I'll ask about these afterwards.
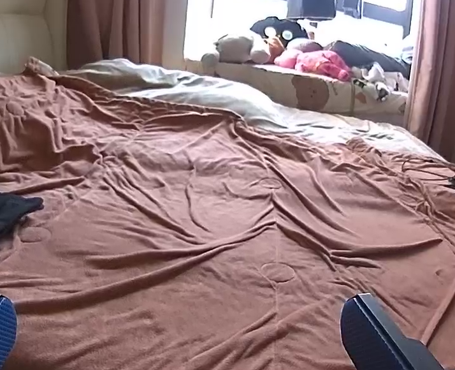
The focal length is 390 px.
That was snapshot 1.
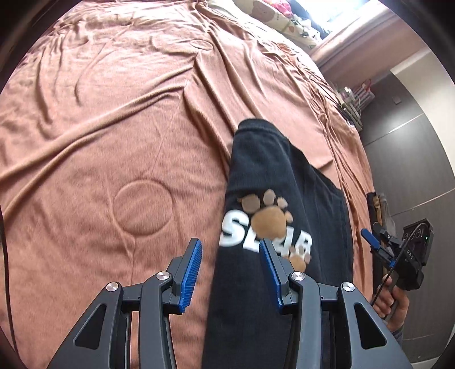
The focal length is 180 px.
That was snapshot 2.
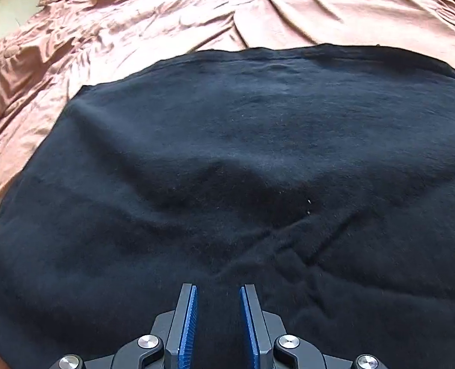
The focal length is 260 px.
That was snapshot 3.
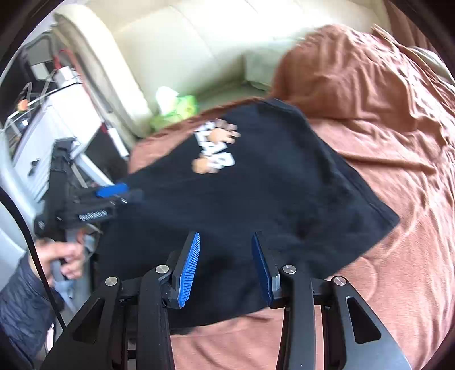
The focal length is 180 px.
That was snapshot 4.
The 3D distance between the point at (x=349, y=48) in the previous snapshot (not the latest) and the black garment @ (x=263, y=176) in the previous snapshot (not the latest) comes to 0.17 m.
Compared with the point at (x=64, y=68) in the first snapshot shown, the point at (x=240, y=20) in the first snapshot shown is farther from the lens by 0.72 m.
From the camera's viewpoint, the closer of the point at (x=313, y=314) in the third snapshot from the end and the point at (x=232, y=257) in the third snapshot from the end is the point at (x=313, y=314) in the third snapshot from the end.
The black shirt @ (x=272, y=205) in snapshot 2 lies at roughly 0.18 m from the camera.
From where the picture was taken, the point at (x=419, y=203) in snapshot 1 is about 0.93 m away.
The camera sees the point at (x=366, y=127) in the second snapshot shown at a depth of 1.20 m.
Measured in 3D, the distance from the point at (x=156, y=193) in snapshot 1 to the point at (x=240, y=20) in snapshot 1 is 2.05 m.
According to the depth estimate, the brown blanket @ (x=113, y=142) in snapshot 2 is 0.15 m from the camera.
